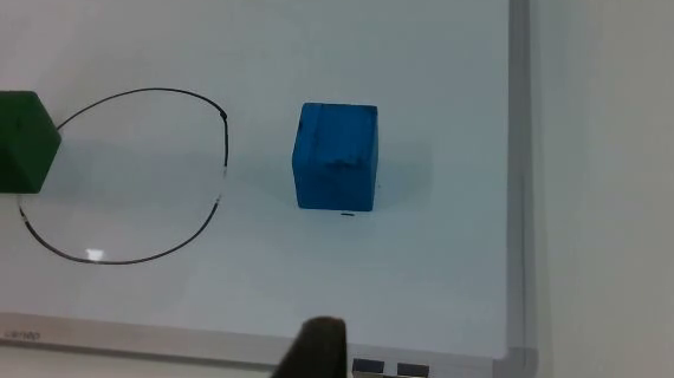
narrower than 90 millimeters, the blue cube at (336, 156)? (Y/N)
Y

